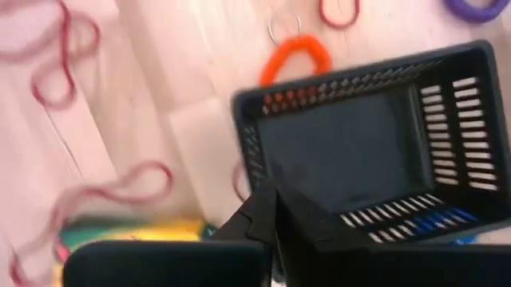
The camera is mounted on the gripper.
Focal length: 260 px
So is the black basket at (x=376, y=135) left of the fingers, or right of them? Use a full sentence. To bring the tool in line with the black basket at (x=376, y=135), nudge it right.
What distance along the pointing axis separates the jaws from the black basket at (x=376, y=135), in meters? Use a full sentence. Along the tool axis, the black basket at (x=376, y=135) sits beyond the tool tip by 0.097 meters.
